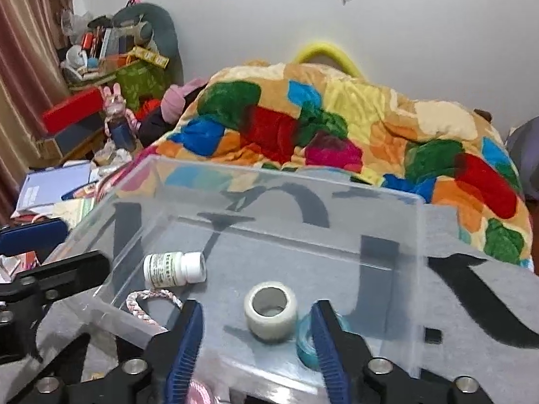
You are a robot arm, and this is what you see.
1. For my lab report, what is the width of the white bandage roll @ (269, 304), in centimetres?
Probably around 3.6 cm.
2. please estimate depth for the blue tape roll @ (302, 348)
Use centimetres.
Its depth is about 19.4 cm.
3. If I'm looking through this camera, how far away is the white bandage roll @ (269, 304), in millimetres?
Depth: 220 mm.
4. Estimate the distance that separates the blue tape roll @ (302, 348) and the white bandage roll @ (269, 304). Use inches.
Straight line: 1.7 in.
